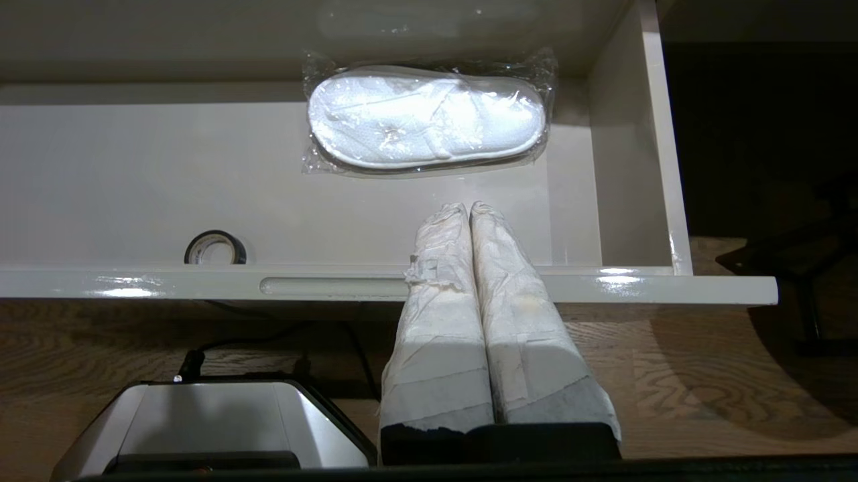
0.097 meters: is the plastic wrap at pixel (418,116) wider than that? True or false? True
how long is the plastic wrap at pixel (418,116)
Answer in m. Around 0.285 meters
